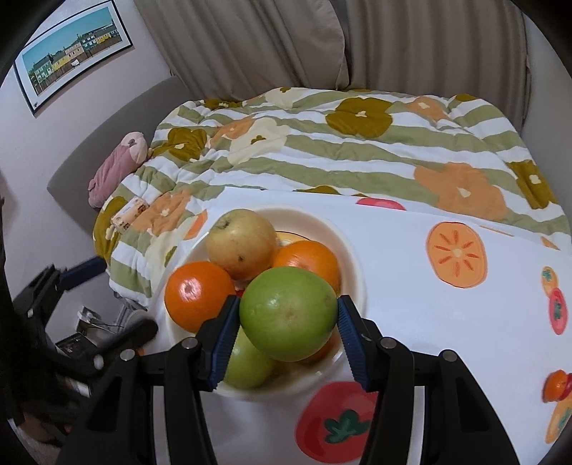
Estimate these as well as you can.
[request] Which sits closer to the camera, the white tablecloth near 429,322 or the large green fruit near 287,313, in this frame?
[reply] the large green fruit
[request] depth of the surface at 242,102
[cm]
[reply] 116.1cm
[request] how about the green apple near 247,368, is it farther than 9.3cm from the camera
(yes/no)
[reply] yes
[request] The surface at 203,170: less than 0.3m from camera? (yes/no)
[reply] no
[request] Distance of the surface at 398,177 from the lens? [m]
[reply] 0.482m
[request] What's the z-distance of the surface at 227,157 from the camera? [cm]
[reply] 75.3cm
